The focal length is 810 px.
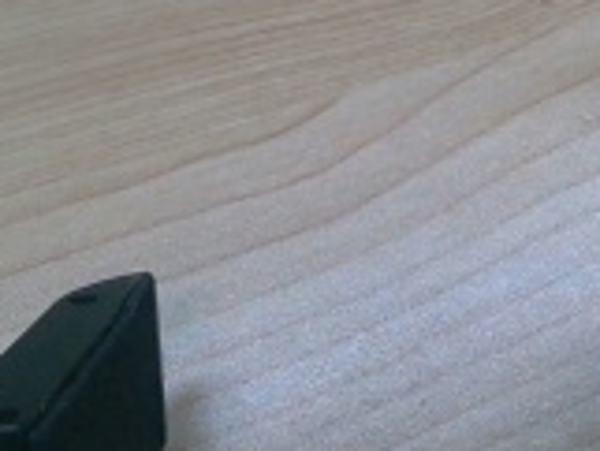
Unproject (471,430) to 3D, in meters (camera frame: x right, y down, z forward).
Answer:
(0.023, 0.027, 0.104)

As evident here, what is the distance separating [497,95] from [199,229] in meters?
0.06

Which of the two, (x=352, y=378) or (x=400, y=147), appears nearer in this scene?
(x=352, y=378)

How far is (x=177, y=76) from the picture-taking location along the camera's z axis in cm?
14.1

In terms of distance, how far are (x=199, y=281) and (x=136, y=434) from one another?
39 mm

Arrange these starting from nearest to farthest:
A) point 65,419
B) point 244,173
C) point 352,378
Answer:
point 65,419 < point 352,378 < point 244,173

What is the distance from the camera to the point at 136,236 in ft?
0.40

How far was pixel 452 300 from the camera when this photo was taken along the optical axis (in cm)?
11.5

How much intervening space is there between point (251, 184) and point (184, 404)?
3.7 centimetres

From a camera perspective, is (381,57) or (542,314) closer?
(542,314)

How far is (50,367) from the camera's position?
0.07 metres

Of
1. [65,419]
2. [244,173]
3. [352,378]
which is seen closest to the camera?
[65,419]

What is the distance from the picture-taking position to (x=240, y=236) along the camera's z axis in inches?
4.82

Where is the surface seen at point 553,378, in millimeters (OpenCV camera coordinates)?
(35, 21, 108)

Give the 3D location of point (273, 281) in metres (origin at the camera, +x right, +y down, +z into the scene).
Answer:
(-0.004, 0.008, 0.118)

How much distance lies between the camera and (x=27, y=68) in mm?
143

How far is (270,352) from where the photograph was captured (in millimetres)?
112

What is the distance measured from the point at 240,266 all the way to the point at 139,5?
0.193 ft

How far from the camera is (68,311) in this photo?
81 millimetres

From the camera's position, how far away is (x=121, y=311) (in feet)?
0.26

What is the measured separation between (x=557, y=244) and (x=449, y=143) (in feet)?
0.08

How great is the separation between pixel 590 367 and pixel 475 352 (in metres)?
0.02
